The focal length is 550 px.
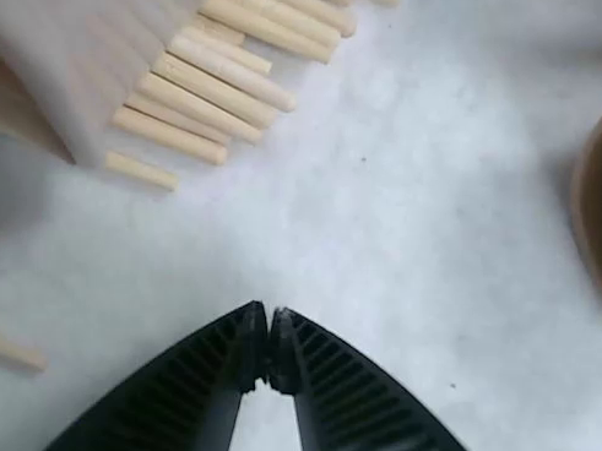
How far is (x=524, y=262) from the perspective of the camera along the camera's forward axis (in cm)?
17.6

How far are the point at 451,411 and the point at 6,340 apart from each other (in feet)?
0.416

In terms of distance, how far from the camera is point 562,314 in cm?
17.8

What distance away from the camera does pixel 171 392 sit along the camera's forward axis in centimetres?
9.7

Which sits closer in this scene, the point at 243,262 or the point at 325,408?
the point at 325,408

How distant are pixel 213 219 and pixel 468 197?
0.262ft

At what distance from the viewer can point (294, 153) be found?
0.162 m

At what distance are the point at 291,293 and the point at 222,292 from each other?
20 millimetres

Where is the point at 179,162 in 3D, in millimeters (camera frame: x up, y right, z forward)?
(18, -34, 155)

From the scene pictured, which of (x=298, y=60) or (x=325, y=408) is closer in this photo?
(x=325, y=408)

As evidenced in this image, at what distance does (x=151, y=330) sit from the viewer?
0.150m

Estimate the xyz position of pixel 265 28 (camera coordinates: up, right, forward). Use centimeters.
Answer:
(5.5, -1.0, 15.5)

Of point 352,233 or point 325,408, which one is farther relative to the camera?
point 352,233

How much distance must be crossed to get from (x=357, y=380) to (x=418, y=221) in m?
0.079

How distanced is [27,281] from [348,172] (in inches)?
3.68

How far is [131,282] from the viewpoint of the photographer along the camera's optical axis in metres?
0.149

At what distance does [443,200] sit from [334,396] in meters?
0.092

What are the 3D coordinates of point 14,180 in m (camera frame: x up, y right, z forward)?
(0.012, -0.075, 0.144)

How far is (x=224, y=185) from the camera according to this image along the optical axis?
6.19 inches

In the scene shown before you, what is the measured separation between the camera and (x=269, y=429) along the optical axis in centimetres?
15.4

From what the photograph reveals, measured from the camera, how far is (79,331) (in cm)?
14.5
